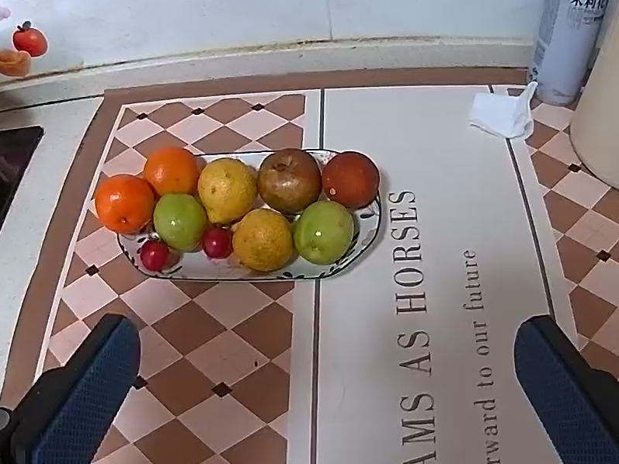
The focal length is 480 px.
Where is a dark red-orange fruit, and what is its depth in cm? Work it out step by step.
Position in the image: (350, 178)
Endpoints: (324, 165), (377, 193)
Size in the image = √((377 - 324)² + (193 - 165)²) = 60 px
Real size ≈ 5.7 cm
Depth = focal length × real size / size in the image = 480 × 5.7 / 60 = 45.6 cm
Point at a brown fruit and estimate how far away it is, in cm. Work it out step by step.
Position in the image: (288, 180)
Endpoints: (257, 181), (321, 181)
Size in the image = 321 - 257 = 64 px
Real size ≈ 6.3 cm
Depth = focal length × real size / size in the image = 480 × 6.3 / 64 = 47.2 cm
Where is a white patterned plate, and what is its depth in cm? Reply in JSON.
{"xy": [365, 223], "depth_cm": 47.1}
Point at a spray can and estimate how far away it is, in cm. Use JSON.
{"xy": [574, 12], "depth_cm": 47.2}
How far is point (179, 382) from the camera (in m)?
0.401
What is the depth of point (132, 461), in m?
0.353
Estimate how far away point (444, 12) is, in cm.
58.2
